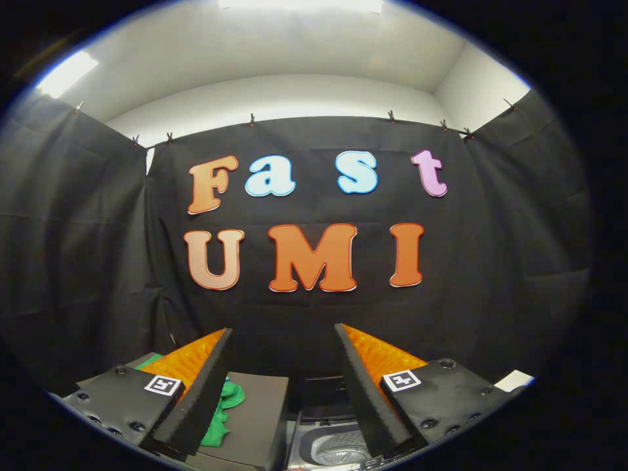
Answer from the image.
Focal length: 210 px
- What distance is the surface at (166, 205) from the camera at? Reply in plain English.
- 41.0 inches from the camera.
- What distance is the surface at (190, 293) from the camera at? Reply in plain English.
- 38.2 inches from the camera.
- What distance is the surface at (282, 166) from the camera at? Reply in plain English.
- 42.9 inches from the camera.
